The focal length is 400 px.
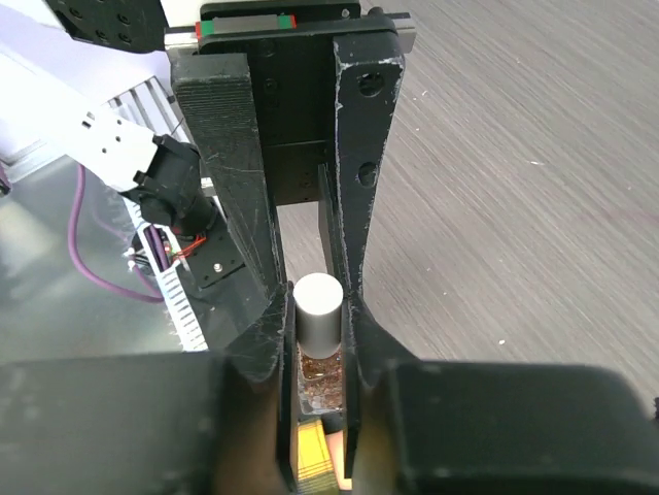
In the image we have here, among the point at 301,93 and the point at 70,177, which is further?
the point at 70,177

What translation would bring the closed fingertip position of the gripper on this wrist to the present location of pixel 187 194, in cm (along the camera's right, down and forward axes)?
(-15.8, -7.7, 30.3)

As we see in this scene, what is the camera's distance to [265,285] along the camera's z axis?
0.154 m

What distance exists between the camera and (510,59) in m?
0.590

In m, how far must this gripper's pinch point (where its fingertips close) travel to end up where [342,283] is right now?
0.012

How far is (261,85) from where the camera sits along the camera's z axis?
0.428 ft

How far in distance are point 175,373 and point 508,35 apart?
721 millimetres

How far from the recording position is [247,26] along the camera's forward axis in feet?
0.387

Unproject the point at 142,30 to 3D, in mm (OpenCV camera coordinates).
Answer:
(-91, -104, 193)

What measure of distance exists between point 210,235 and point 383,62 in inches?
18.27

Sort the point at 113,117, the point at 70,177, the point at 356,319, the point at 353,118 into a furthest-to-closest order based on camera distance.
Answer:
the point at 70,177 > the point at 113,117 > the point at 353,118 > the point at 356,319

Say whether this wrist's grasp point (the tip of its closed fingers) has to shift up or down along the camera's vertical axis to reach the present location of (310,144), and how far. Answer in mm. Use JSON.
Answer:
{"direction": "up", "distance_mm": 59}

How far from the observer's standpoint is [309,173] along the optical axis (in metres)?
0.180

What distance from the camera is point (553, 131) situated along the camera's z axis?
532 mm

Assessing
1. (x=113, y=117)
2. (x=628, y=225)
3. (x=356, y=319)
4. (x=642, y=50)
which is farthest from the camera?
(x=642, y=50)

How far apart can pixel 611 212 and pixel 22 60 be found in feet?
2.061

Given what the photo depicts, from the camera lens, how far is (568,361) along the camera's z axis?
423 mm

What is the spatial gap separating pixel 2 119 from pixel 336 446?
0.422 meters

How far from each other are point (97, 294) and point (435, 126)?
52.3 centimetres

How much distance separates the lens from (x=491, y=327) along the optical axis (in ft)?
1.474

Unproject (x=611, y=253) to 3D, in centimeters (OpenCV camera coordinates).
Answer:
(32.2, 0.7, 45.9)

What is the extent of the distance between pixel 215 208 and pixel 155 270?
4.57 inches

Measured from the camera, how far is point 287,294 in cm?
13.0

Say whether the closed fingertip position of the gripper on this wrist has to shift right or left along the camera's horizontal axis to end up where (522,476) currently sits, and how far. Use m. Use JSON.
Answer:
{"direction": "right", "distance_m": 0.017}

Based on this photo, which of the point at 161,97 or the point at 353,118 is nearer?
the point at 353,118

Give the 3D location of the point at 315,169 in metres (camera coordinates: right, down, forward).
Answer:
(-0.007, -0.034, 0.178)

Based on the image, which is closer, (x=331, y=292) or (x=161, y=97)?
(x=331, y=292)
